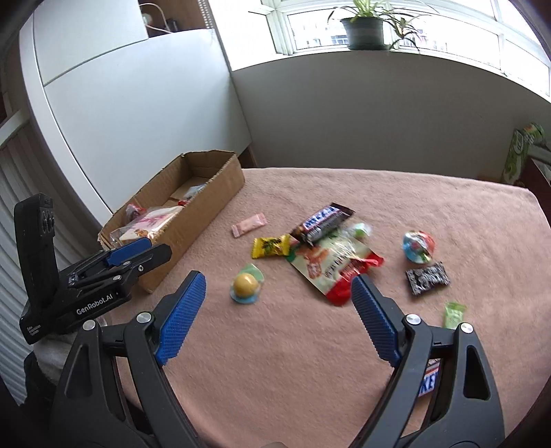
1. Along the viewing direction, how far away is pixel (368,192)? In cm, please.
28.4 centimeters
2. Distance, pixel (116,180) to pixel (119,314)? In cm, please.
28.2 centimeters
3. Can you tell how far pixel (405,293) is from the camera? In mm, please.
172 millimeters
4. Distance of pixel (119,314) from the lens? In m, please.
0.223 meters
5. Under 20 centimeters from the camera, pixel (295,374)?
yes
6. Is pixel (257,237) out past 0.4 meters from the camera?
no
